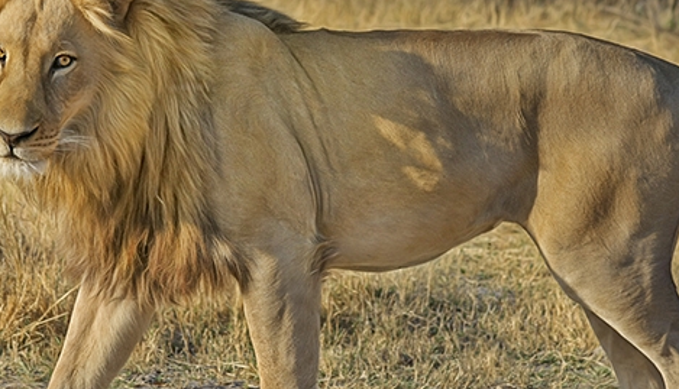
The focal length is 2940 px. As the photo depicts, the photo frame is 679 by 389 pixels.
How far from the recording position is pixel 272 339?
253 inches

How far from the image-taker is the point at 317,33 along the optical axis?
6.93 metres

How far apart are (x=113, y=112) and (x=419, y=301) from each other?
331cm

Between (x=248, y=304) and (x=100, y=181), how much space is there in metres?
0.42

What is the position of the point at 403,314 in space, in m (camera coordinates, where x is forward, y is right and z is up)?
(9.26, 0.20, -0.38)

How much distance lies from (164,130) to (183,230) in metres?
0.22

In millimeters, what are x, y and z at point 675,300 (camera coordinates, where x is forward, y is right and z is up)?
(6940, 790, -249)

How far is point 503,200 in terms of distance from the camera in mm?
6903

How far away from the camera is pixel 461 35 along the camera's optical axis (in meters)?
6.96

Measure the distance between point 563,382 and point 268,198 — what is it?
242 cm

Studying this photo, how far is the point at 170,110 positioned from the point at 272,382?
0.65 meters

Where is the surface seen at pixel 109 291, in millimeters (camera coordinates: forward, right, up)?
(6783, -531, -224)

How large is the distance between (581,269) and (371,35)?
0.75 meters

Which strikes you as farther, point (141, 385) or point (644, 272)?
point (141, 385)

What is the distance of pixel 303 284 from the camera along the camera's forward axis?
646 centimetres

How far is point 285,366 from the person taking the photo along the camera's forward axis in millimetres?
6448

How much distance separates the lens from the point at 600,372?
344 inches

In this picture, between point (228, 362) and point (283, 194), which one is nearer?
point (283, 194)

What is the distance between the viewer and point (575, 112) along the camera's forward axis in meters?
6.79

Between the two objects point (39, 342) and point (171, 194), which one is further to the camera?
point (39, 342)

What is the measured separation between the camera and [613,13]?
1621 centimetres
